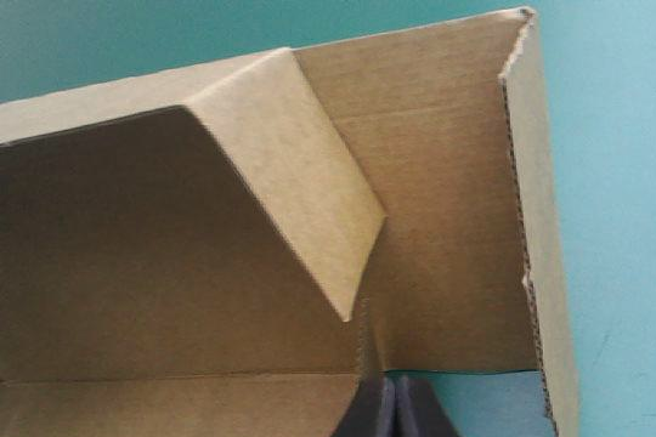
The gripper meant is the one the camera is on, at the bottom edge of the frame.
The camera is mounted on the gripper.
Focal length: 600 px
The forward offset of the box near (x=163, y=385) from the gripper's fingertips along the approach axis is 0.211 m.
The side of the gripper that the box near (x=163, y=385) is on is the left.
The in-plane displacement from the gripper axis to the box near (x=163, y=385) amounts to 0.137 m to the left and 0.125 m down.
